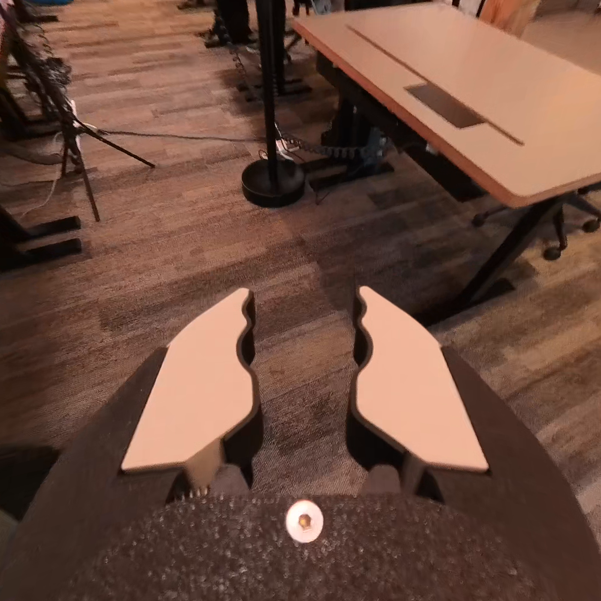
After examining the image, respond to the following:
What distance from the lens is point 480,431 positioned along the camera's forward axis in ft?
0.218

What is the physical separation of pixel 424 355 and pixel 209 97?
3.003 meters

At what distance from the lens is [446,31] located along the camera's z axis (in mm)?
1202

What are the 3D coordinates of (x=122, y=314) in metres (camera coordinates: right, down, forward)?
(-0.777, 0.067, 1.327)

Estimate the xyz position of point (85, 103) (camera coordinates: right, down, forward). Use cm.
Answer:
(-163.6, -148.6, 238.1)

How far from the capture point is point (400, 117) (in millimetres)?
863

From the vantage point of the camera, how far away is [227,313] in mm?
109

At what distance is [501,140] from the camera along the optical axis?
755mm

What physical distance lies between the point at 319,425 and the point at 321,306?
0.517 metres

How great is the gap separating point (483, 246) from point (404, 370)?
1813 mm

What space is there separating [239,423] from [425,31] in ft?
5.334

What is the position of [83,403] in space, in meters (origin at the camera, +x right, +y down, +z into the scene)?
(-0.798, 0.383, 1.110)

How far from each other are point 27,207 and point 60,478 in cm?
225.7

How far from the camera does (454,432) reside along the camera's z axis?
2.60 inches

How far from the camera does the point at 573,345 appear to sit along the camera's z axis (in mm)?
1277

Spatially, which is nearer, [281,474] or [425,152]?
[425,152]

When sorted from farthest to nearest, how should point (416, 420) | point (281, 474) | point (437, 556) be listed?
point (281, 474) → point (416, 420) → point (437, 556)

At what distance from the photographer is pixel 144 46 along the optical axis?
305.8 cm

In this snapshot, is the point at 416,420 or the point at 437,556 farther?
the point at 416,420

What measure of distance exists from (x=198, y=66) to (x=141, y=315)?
2.683 metres

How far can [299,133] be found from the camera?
2201 millimetres

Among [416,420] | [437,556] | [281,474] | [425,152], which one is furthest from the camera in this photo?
[281,474]
